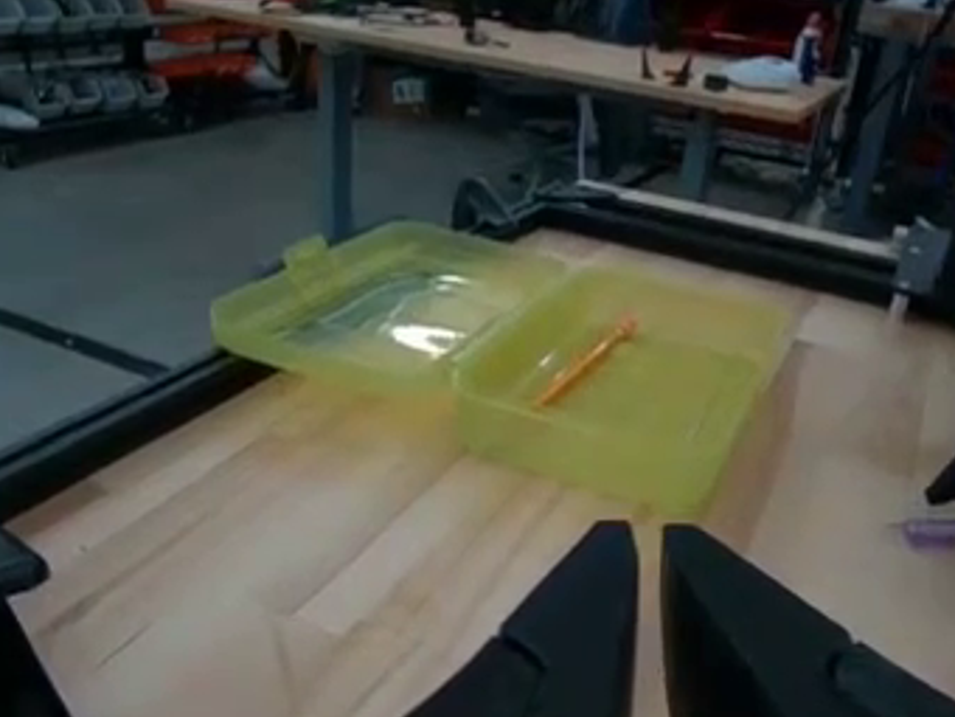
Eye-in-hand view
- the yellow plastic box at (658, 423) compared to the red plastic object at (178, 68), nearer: the yellow plastic box
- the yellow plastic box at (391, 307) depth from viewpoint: 58.1 cm
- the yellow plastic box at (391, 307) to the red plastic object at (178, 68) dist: 416.8 cm
